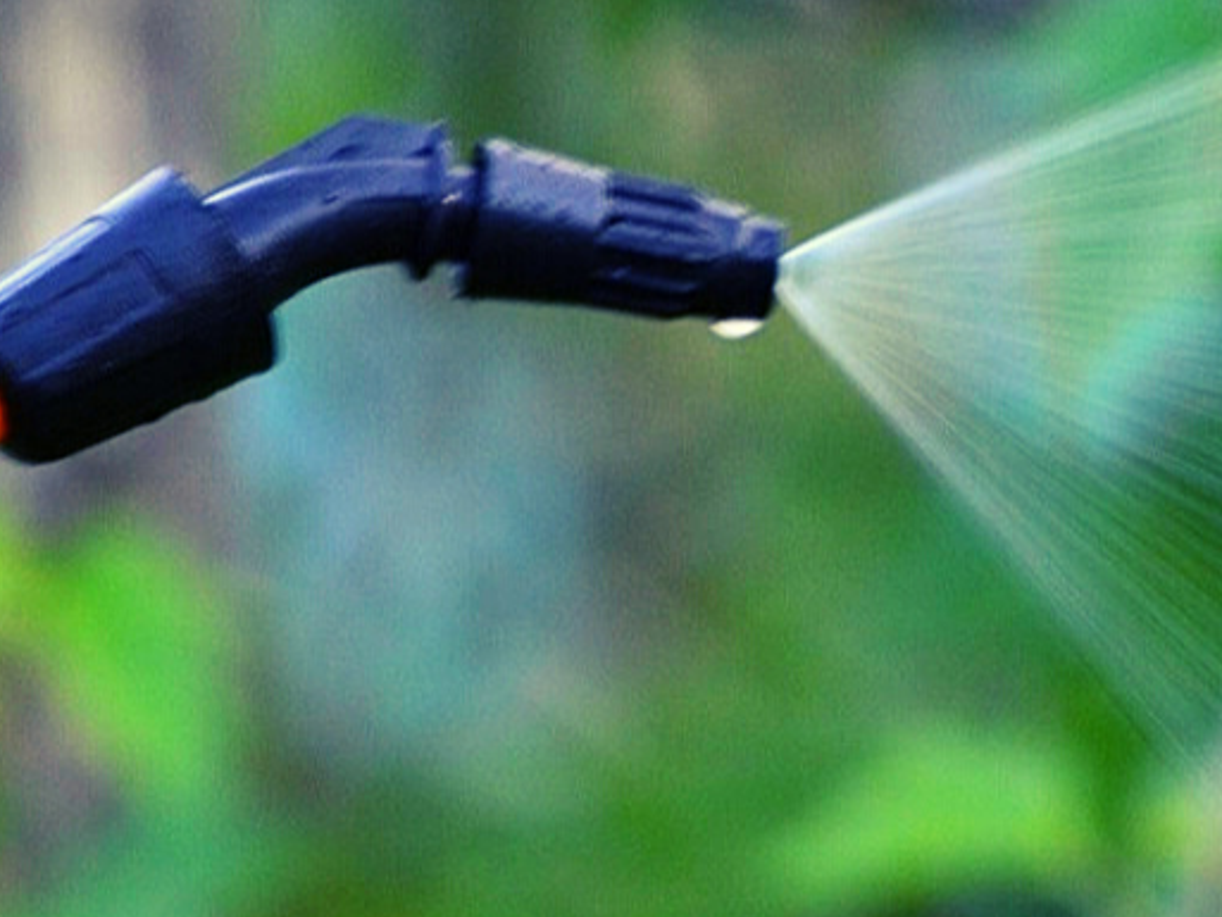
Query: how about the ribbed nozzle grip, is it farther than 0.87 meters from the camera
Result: No.
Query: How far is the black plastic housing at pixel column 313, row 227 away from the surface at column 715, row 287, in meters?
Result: 0.053 meters.
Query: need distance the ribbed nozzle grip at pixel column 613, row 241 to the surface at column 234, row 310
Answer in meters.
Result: 0.049 meters.
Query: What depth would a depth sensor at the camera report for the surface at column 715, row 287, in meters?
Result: 0.527 meters.
